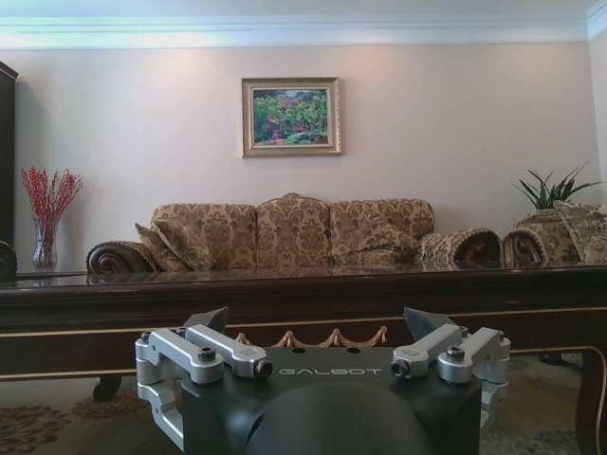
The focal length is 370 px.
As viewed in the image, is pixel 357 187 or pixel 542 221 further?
pixel 357 187

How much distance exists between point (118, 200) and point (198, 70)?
1235 mm

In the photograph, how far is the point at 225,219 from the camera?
261.3cm

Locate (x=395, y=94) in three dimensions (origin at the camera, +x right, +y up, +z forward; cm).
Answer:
(80.2, 112.2, 306.6)

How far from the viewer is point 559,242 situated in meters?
1.709

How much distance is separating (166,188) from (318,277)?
240.9 cm

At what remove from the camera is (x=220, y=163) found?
2.964 meters

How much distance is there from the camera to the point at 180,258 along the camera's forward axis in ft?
6.940

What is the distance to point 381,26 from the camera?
121.72 inches

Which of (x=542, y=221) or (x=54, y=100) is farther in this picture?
(x=54, y=100)

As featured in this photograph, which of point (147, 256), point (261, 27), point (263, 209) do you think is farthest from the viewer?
point (261, 27)

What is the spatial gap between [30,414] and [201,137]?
85.07 inches

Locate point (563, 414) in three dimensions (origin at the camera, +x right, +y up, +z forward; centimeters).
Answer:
(86.6, -60.7, 120.2)

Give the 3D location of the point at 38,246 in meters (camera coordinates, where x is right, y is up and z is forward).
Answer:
(-1.884, -0.126, 2.656)

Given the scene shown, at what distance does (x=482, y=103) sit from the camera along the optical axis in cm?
308.9

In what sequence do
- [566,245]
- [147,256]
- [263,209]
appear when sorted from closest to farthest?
[566,245]
[147,256]
[263,209]

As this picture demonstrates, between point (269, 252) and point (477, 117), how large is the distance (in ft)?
6.815

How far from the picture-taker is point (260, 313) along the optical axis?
2.750ft

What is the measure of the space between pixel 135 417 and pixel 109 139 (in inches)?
91.99

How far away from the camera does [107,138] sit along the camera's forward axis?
9.652 ft

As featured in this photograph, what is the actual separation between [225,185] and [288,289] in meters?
2.250

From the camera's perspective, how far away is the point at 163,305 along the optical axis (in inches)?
32.53

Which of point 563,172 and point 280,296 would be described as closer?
point 280,296
